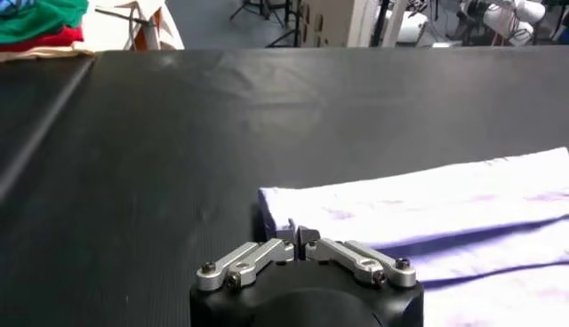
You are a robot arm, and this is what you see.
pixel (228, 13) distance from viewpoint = 318cm
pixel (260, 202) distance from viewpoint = 30cm
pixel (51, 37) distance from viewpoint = 48cm
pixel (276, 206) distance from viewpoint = 27cm
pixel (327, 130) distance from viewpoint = 39cm
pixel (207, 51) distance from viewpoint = 54cm
